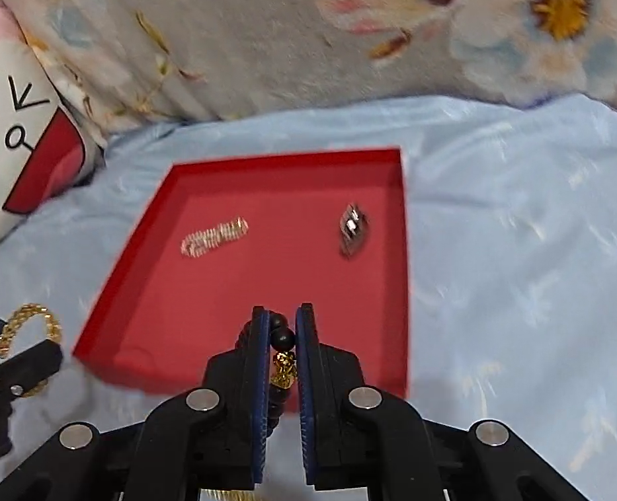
Quick one: depth of the point at column 114, row 338 (inches)? Round it.
Answer:
13 inches
Give me the direct distance from the point at column 377, row 221 to the point at column 377, row 375. Answer in inches. Round it.
Answer:
6 inches
What's the distance between the point at column 614, row 268 and the point at column 502, row 231 (inches)? Round it.
Answer:
4 inches
Which of these two is further from the camera: the point at column 377, row 221, the point at column 614, row 268?
Answer:
The point at column 377, row 221
Estimate the camera's range to the point at column 537, row 445. Answer in inches. Round it.
Answer:
8 inches
Relative to the point at column 502, row 231, how far back does the point at column 238, row 118 sit (inches)? Round it.
Answer:
8 inches
